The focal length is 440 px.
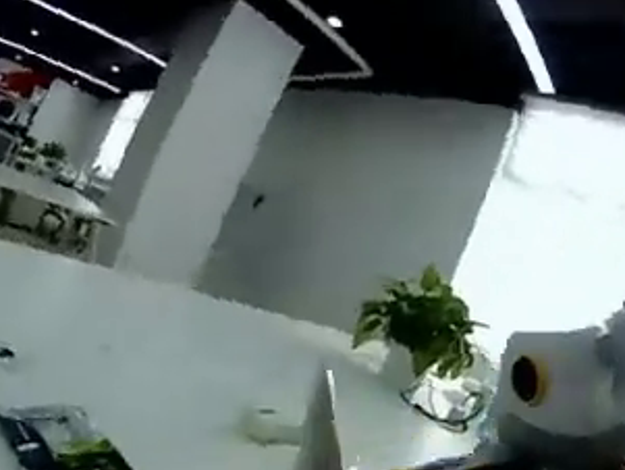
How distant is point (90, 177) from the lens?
4.479m

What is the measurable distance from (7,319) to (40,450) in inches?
12.29

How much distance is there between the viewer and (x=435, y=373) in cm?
121.6

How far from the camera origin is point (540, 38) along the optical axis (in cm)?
229.8

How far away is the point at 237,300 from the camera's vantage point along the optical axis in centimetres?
366.2

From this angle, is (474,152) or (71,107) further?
(71,107)

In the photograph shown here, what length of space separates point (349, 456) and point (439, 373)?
0.686 meters

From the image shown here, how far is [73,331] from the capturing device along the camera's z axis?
61.4 cm

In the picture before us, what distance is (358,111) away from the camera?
3631 mm

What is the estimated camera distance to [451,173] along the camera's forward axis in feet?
9.778

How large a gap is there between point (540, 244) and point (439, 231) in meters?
0.711

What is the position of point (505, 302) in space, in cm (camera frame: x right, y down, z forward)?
(120.1, 38.3, 250.2)

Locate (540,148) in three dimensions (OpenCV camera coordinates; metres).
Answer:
(1.563, -0.607, 2.662)

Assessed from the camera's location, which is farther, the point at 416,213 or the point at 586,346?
the point at 416,213

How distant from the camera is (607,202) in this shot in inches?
89.68

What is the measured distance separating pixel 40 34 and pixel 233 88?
3702 mm

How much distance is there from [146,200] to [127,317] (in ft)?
6.891

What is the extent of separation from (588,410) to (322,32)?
337.3cm

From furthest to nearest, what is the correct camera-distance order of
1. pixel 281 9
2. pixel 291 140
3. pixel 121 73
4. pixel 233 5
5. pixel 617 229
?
pixel 121 73 > pixel 291 140 > pixel 281 9 > pixel 233 5 > pixel 617 229

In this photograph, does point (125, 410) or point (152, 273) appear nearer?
point (125, 410)

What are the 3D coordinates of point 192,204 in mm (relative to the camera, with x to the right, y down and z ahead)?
(-836, -218, 2991)

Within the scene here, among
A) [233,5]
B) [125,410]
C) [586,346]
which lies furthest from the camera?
[233,5]

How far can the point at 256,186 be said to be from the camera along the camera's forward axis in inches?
156.83
